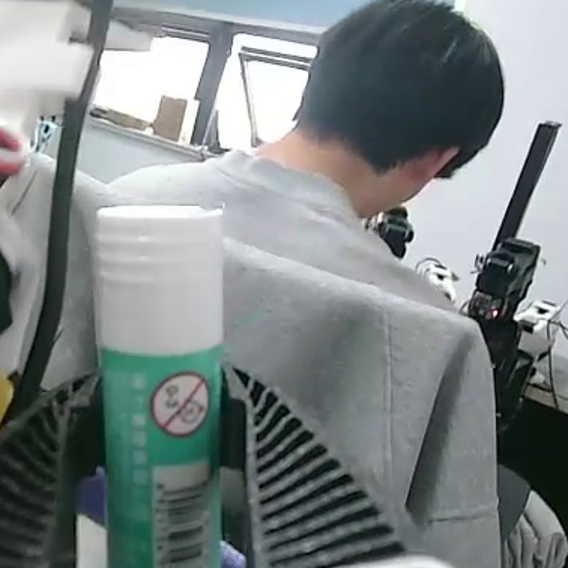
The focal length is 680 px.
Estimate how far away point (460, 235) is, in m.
1.506
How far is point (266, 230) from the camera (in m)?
0.552
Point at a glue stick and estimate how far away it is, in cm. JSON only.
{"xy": [161, 362], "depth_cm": 11.8}
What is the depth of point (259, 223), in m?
0.560
